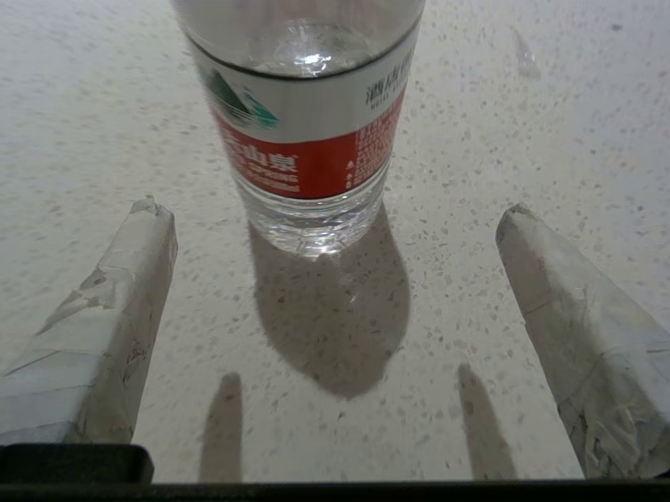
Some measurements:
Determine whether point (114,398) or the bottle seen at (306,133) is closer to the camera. point (114,398)
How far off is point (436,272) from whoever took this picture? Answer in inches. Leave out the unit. 8.2
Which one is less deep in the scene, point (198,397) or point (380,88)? point (380,88)
